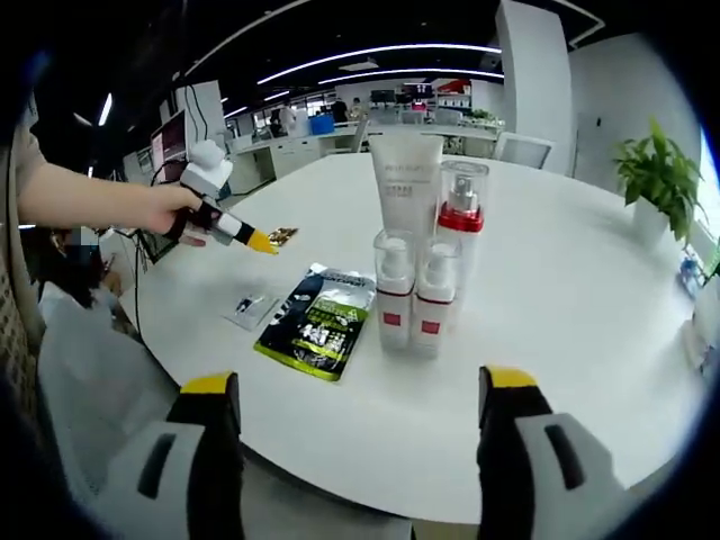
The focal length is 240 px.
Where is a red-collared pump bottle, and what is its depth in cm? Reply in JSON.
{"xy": [394, 246], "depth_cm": 16.1}
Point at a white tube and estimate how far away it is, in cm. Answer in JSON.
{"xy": [406, 160], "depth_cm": 17.2}
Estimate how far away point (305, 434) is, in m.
0.163
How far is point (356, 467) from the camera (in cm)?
13.7
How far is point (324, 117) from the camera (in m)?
2.473
